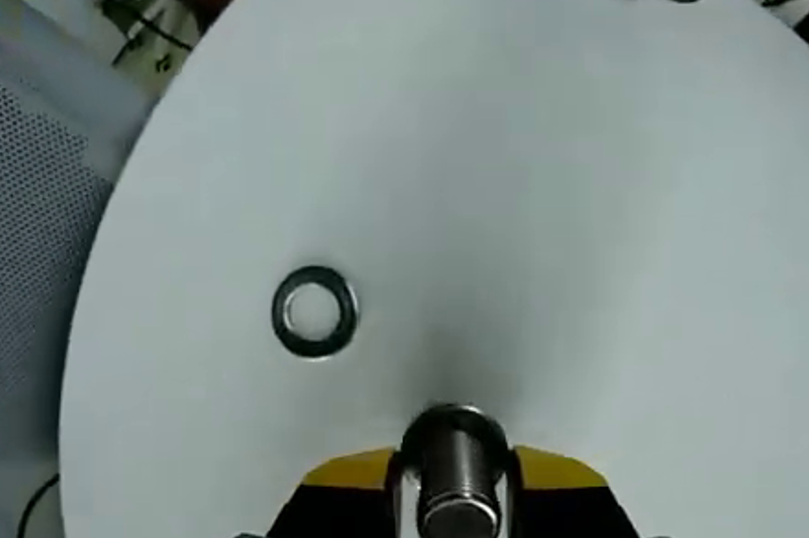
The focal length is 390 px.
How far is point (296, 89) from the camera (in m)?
0.16
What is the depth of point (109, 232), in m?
0.15
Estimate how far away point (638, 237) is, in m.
0.15
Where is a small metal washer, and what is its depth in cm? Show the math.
Position in the image: (320, 276)
Edge pixels: (315, 267), (315, 358)
Span in the image = 358 - 267 = 91 px
Real span ~ 3.5 cm
Depth = focal length * real span / span in the image = 390 * 3.5 / 91 = 15.0 cm
